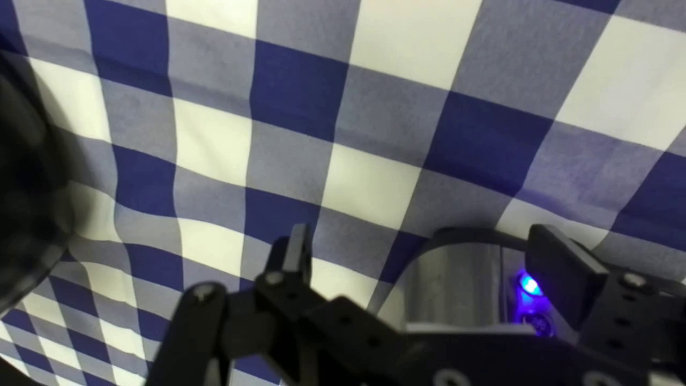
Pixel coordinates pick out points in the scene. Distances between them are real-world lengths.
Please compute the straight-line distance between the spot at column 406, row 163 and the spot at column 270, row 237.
It's about 10 centimetres.
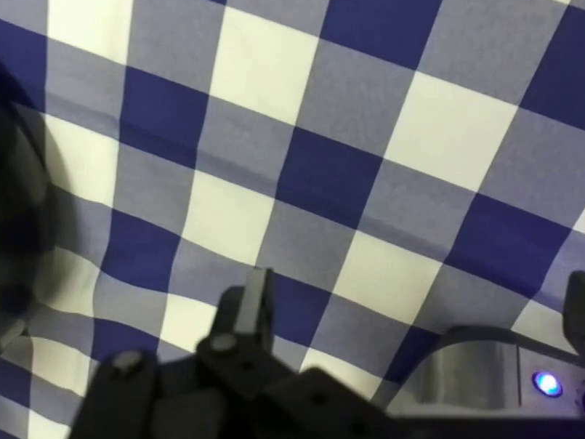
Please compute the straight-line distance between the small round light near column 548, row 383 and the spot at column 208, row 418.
It's about 18 centimetres.
